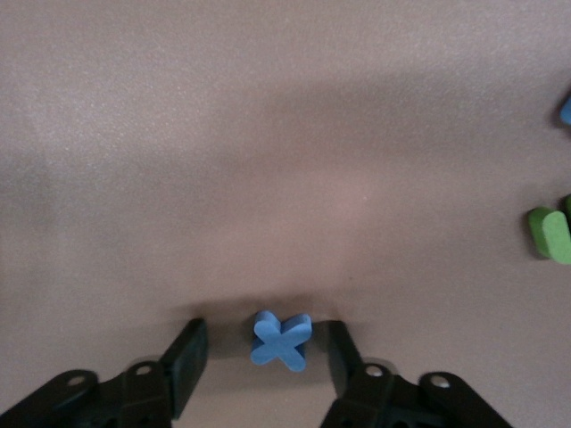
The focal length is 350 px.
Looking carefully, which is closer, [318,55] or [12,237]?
[318,55]

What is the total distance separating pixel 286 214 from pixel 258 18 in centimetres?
7.0

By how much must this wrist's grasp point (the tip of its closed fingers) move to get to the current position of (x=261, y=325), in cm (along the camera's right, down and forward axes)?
(-0.1, -1.8, -2.1)

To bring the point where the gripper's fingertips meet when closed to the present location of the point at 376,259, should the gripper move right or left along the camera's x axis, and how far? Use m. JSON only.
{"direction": "right", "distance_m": 0.046}

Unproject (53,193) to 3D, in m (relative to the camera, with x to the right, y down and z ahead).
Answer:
(-0.093, -0.010, 0.136)

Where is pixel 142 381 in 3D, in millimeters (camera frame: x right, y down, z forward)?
(-46, 51, 107)

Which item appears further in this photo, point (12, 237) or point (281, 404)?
point (281, 404)

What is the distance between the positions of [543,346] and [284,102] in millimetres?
152

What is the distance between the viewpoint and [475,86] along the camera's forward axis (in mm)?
122

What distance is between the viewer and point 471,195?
0.436 ft

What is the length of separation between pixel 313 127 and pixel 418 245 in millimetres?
63

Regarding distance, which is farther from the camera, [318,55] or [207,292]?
[207,292]

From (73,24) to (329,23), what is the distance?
0.291 ft

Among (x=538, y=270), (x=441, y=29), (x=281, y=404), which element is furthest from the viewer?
(x=281, y=404)

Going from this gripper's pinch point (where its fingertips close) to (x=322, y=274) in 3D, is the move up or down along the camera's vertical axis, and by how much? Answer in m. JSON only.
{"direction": "up", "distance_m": 0.039}

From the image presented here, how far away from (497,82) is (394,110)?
3.7 cm

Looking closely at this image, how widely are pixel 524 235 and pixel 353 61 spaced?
96mm

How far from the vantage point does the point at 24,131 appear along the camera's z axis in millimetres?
130

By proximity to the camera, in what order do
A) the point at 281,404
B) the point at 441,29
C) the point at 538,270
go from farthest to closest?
the point at 281,404
the point at 538,270
the point at 441,29

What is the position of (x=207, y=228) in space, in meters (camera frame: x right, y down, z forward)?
(-0.032, 0.004, 0.139)

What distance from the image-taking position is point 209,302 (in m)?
0.148

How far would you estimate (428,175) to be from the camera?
0.430 ft

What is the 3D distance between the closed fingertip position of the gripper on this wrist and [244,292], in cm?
3.7

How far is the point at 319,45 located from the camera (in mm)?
119

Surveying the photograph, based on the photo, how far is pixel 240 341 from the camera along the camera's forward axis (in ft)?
0.503

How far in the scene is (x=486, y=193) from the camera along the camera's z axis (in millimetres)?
132

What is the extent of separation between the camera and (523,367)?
6.04 inches
